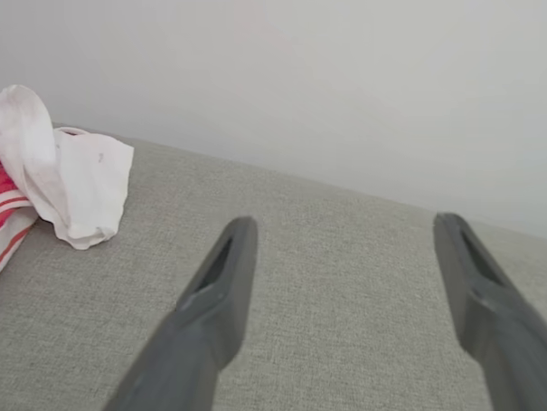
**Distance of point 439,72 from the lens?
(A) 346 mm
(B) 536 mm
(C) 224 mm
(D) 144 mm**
B

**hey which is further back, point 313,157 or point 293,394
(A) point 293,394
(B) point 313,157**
B

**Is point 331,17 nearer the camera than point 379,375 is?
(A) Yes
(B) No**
B

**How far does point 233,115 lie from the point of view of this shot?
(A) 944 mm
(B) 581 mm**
B

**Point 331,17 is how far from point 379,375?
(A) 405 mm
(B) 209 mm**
A

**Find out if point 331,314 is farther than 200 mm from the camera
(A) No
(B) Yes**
B

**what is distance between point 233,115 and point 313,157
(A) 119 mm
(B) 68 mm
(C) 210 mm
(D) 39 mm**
A

